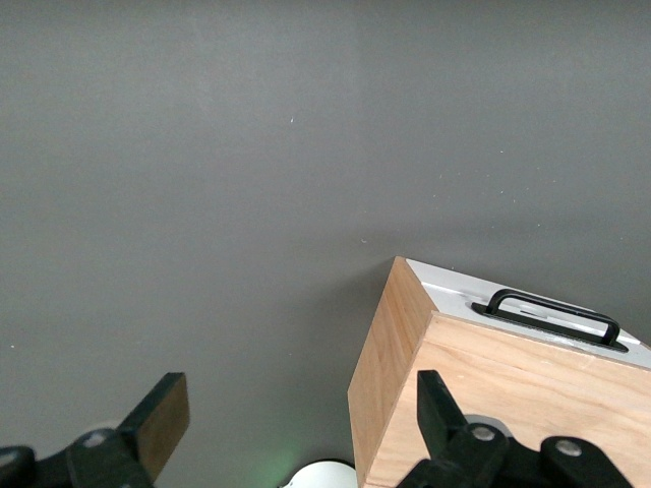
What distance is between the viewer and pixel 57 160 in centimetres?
55.7

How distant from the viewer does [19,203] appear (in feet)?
1.878

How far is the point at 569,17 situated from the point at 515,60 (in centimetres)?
8.5

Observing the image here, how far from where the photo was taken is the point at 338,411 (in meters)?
0.682

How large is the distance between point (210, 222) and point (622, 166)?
617 mm

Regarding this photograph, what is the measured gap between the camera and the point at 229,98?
54.1cm

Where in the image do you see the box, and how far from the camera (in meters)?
(488, 407), 0.432 meters

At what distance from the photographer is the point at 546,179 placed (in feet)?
1.909

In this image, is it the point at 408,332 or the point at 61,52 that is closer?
the point at 408,332

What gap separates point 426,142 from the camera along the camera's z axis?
1.850 feet

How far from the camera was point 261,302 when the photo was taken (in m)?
0.624

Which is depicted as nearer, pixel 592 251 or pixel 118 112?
pixel 118 112

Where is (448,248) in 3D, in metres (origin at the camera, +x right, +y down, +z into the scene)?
(0.184, 0.000, 0.607)

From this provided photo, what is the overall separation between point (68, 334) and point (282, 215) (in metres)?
0.402

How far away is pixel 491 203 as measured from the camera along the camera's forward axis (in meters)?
0.590

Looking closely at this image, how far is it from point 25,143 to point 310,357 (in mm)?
525

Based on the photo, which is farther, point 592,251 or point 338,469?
point 338,469

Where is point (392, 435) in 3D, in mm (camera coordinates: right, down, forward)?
(71, 210, 439)
